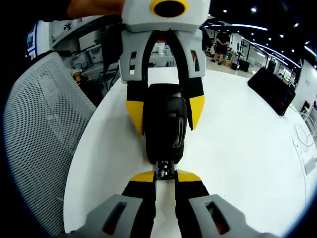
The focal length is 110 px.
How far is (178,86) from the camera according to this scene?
0.372 feet

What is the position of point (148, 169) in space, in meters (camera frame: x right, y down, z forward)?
(-0.018, 0.064, 0.129)

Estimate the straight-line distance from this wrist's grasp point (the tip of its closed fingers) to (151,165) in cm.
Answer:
2.1

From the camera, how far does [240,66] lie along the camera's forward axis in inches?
116.24

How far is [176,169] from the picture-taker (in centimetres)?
13.0

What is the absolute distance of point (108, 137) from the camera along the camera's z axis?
16.5 cm

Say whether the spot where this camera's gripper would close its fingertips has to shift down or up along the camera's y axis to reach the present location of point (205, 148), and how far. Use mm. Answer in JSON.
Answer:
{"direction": "up", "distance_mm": 20}

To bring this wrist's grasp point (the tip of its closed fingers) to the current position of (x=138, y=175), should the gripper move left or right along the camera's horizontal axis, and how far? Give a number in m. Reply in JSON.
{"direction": "left", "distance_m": 0.027}

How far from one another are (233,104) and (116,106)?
0.296m

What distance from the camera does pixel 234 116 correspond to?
0.656 ft

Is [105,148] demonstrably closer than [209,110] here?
Yes

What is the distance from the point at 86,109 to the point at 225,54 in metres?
4.563

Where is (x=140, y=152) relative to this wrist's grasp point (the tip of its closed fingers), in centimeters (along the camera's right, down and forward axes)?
(-3.6, -1.7, 2.2)

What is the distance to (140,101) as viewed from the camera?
0.112m

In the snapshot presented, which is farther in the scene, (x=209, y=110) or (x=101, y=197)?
(x=209, y=110)

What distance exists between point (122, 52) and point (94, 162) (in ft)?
0.519

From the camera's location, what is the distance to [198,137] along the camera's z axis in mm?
165

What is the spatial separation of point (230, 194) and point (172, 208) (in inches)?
3.12

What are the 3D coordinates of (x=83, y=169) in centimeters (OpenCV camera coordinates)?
(-12.5, 7.5, 12.0)

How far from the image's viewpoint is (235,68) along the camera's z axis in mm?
3055

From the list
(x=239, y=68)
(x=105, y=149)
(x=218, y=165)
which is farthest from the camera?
(x=239, y=68)

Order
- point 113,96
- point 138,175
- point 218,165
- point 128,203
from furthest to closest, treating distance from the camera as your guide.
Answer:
point 113,96 > point 218,165 > point 138,175 > point 128,203

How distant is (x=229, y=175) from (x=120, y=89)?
13.06 inches

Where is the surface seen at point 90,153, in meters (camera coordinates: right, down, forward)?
(-0.122, 0.053, 0.141)

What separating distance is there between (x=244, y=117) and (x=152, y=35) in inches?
9.96

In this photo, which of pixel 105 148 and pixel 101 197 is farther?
pixel 105 148

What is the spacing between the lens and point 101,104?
9.44 inches
